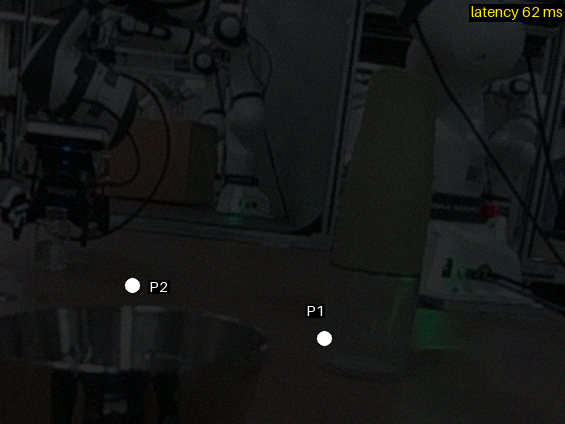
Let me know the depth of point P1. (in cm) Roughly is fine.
68 centimeters
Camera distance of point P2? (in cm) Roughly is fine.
101 centimeters
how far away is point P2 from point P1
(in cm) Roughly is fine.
39 centimeters
